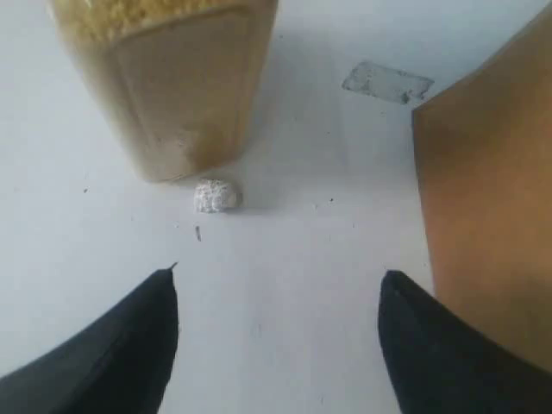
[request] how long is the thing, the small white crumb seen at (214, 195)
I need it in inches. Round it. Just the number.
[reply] 1
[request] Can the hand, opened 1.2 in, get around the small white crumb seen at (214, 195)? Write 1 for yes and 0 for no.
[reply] 1
